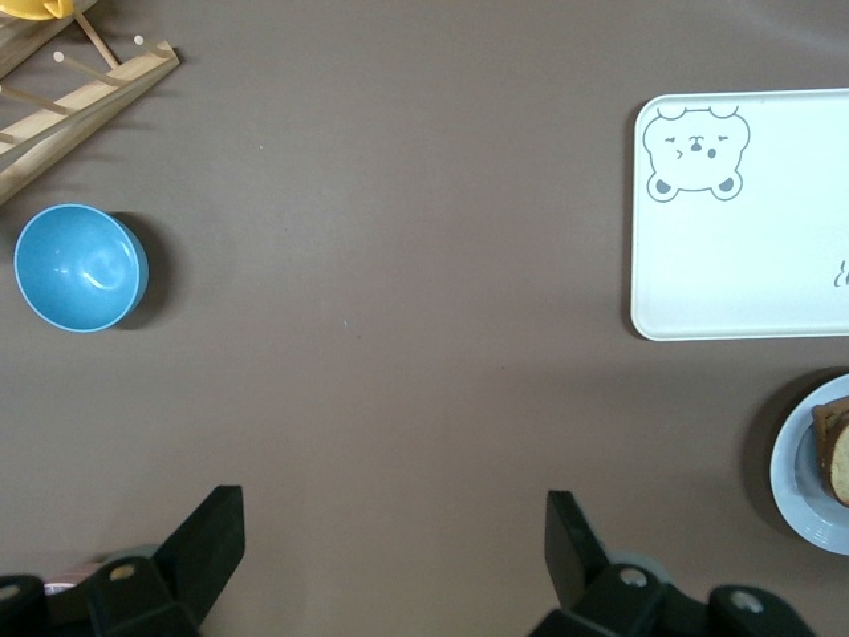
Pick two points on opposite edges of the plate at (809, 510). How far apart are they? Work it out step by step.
Actual size: about 17.2 cm
Edge pixels: (809, 394), (809, 542)
Apparent size = 542 - 394 = 148 px
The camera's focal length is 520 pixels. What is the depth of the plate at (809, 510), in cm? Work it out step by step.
Distance from the camera = focal length * actual size / apparent size = 520 * 17.2 / 148 = 60.4 cm
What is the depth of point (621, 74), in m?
0.550
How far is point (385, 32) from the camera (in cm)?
54.9
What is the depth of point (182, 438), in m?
0.615
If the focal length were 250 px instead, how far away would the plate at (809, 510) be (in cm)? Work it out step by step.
Distance from the camera = focal length * actual size / apparent size = 250 * 17.2 / 148 = 29.1 cm
